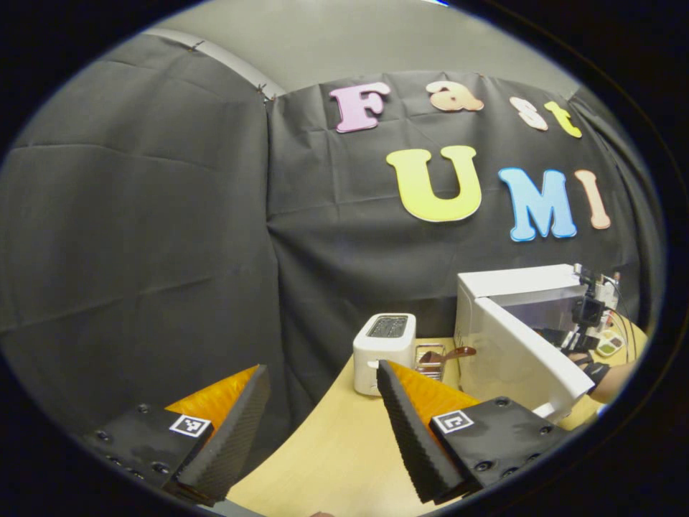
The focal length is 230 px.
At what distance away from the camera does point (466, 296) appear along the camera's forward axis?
1.852ft

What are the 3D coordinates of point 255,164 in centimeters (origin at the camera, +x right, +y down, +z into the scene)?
(-35.3, -44.5, 81.9)

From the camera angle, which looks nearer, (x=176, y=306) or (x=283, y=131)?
(x=176, y=306)

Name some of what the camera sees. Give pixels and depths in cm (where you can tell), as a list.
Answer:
- brown spoon [448, 355]: 44.0 cm
- white toaster [382, 352]: 46.1 cm
- white microwave [516, 286]: 44.4 cm
- wooden table [325, 452]

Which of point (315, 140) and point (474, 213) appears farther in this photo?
point (315, 140)

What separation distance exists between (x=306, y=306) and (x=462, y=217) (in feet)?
2.394

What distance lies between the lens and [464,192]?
0.746 metres

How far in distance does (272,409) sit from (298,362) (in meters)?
0.289

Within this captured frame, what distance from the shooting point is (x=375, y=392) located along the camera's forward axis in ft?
1.560

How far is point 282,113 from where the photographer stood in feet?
3.043

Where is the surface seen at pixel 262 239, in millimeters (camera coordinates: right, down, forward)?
(-305, -82, 816)

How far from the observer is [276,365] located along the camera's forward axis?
774mm

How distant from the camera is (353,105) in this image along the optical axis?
33.85 inches

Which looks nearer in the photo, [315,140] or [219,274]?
[219,274]

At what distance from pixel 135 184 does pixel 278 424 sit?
3.628 ft

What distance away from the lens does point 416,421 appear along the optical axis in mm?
71

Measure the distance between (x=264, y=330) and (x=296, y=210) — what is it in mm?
534

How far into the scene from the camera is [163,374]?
14.44 inches
